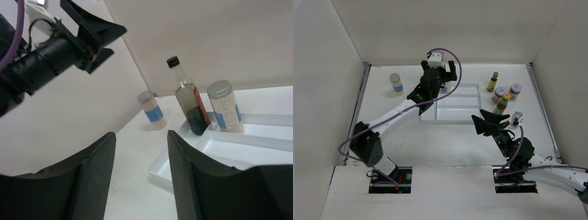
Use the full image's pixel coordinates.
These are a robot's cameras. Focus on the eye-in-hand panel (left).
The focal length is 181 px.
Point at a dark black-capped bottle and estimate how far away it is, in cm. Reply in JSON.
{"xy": [188, 103], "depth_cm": 50.3}
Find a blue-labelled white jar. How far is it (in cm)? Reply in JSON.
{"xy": [153, 110], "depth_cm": 66.9}
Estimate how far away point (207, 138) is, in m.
0.51
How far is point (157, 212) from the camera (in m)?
0.41
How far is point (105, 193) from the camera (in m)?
0.11
